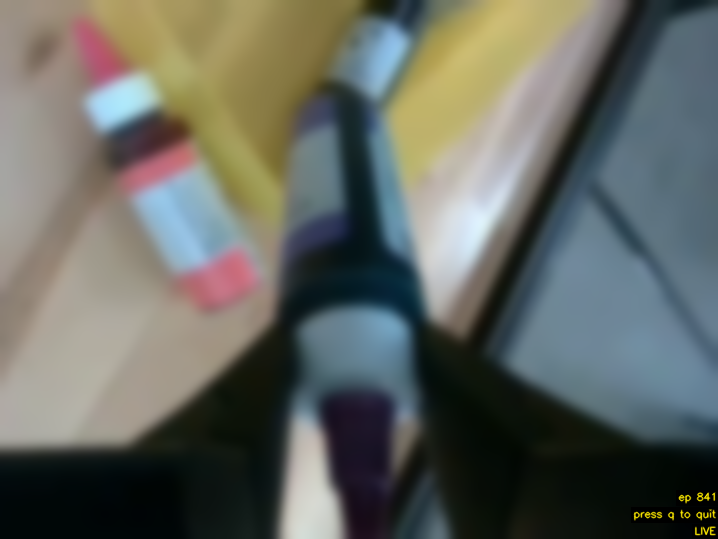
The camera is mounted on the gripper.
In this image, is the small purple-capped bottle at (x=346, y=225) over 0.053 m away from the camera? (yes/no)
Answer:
yes
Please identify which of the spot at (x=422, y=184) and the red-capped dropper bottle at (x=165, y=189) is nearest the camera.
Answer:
red-capped dropper bottle at (x=165, y=189)
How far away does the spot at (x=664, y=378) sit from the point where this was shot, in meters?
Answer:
2.329
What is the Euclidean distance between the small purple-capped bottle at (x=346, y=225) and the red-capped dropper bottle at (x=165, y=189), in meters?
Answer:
0.100
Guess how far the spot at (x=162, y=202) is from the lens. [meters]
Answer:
0.180
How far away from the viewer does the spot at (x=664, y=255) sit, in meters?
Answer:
2.228
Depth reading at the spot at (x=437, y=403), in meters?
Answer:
0.087
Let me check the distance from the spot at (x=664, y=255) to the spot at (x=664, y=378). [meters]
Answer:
0.565
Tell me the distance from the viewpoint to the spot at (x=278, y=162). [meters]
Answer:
0.238
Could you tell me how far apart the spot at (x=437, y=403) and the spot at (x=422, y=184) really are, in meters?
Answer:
0.221
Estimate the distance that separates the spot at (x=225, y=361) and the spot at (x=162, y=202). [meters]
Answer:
0.089
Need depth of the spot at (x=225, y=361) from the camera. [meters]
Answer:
0.235
